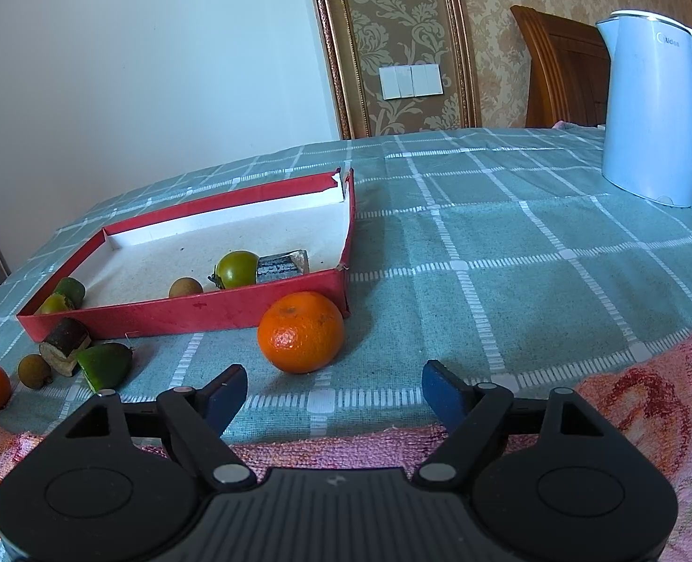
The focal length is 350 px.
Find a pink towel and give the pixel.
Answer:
(644, 396)

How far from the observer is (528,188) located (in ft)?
1.126

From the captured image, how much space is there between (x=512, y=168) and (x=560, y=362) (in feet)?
1.081

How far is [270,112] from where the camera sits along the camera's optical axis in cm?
85.5

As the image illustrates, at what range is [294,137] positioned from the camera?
905 millimetres

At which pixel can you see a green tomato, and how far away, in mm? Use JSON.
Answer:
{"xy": [237, 268], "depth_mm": 230}

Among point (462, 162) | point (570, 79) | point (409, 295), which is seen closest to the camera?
point (409, 295)

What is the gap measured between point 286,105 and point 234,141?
6.76 inches

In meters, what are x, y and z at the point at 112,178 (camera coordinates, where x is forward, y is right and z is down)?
(0.815, -0.665, -0.297)

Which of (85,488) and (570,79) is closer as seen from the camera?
(85,488)

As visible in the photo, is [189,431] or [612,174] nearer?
[189,431]

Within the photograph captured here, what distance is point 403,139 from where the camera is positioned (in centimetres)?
59.4

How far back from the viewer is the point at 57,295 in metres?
0.240

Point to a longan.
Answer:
(185, 287)

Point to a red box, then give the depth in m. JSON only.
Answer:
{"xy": [175, 314], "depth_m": 0.207}

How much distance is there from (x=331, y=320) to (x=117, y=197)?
0.794m

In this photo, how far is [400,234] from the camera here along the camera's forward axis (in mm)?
291

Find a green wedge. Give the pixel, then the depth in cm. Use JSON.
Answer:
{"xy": [104, 363], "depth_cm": 17.6}

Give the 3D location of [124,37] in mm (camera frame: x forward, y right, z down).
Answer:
(630, -589, -664)

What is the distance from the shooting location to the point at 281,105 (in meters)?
0.852

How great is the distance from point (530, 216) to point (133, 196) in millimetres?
744

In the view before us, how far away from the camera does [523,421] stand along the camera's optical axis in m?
0.081

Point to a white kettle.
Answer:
(653, 105)
